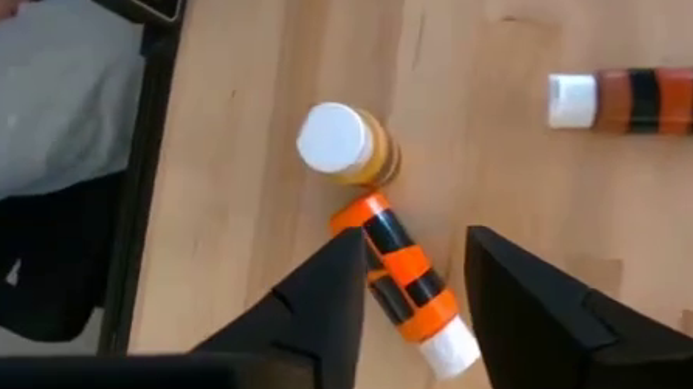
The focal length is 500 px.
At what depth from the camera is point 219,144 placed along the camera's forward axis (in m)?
0.313

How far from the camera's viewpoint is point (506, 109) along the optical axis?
0.272 meters

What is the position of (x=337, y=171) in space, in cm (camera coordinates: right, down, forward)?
(-0.3, -0.9, 19.2)

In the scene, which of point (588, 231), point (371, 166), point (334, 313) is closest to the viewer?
point (334, 313)

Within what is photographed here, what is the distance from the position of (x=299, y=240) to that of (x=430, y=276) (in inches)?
3.29

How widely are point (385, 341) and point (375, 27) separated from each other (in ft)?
0.592

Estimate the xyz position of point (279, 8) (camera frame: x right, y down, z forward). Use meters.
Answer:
(-0.041, -0.114, 0.306)

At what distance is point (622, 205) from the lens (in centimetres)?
25.5

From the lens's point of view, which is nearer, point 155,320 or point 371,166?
point 371,166

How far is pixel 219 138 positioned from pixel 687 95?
0.253m

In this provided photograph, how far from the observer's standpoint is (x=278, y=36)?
30.6cm

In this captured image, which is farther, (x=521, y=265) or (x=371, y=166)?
(x=371, y=166)

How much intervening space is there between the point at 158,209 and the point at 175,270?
39mm

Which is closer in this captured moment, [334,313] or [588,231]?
[334,313]

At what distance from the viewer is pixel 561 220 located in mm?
263

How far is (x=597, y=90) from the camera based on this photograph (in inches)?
9.19

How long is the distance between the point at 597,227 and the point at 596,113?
0.202 ft

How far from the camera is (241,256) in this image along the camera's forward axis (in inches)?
12.08

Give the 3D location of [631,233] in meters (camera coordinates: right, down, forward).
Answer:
(0.149, 0.020, 0.254)

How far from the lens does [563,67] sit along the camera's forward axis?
10.41 inches

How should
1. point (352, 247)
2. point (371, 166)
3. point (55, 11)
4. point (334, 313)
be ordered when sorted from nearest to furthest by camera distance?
1. point (334, 313)
2. point (352, 247)
3. point (371, 166)
4. point (55, 11)

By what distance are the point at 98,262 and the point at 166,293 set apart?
0.340 metres

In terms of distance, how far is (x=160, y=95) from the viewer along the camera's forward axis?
0.323 meters
